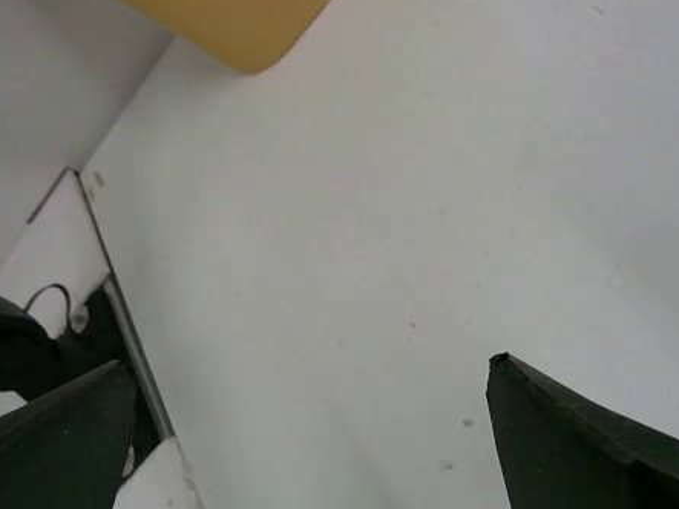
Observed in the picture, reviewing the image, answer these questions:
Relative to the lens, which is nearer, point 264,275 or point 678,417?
point 678,417

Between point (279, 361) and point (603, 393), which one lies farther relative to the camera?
point (279, 361)

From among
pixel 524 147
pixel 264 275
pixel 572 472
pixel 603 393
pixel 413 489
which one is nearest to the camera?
pixel 572 472

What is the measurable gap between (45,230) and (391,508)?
1.855 feet

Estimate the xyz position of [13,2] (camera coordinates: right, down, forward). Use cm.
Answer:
(-31.9, -24.6, 59.8)

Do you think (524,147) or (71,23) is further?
(71,23)

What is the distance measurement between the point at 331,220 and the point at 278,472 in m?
0.182

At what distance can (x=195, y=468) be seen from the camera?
1.496ft

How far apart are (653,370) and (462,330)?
0.341 feet

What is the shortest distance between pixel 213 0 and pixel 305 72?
3.54 inches

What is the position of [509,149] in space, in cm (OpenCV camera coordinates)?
(10.3, -6.3, 37.0)

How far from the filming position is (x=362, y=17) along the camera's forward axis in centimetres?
48.9

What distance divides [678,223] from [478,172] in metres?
0.118

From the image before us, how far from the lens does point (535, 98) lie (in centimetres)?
37.0

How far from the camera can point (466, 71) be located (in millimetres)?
408

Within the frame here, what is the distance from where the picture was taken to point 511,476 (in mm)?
128

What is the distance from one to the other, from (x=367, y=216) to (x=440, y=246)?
6.5 centimetres

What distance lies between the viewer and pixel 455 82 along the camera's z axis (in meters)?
0.411

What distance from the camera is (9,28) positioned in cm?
61.0

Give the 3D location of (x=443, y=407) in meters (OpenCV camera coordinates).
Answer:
(0.060, 0.088, 0.345)

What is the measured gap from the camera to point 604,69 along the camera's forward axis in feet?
1.142

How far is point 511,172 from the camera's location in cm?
36.5

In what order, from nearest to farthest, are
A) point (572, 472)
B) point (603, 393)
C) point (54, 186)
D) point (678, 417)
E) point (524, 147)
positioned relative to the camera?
point (572, 472), point (678, 417), point (603, 393), point (524, 147), point (54, 186)
